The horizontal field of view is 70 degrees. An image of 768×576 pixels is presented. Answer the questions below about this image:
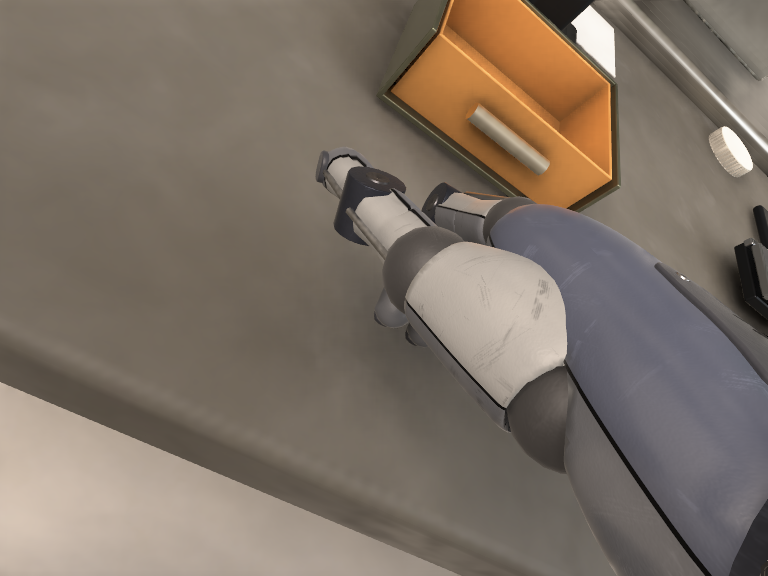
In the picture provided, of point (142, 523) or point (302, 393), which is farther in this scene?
point (142, 523)

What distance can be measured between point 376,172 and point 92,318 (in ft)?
0.33

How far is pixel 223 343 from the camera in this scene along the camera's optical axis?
193mm

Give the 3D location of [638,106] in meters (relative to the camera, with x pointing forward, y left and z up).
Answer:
(0.517, -0.240, 0.171)

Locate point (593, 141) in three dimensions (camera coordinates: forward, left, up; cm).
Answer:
(33.9, -13.0, 9.1)

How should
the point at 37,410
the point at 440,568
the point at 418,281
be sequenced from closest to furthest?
the point at 418,281, the point at 37,410, the point at 440,568

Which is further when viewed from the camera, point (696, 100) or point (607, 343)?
point (696, 100)

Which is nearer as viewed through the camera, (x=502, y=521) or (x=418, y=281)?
(x=418, y=281)

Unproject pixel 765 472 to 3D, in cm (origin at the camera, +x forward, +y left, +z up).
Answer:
(6.7, -4.6, -2.2)

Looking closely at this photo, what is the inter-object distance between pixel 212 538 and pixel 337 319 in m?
0.79

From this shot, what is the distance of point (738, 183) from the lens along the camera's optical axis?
594 millimetres

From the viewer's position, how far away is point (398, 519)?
0.688 ft

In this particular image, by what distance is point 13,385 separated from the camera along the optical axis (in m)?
0.19

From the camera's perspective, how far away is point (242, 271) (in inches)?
8.23

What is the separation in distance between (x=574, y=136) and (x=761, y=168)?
44.7 cm

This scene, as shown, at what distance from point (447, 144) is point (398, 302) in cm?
20.3

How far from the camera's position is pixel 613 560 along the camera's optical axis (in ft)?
0.26

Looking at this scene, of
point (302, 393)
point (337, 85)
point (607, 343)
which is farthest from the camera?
point (337, 85)

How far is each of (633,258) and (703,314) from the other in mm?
19

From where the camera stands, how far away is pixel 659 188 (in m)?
0.47

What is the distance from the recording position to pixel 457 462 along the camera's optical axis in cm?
23.0

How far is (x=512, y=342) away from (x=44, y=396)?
169 mm

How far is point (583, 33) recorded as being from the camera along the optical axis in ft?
1.66
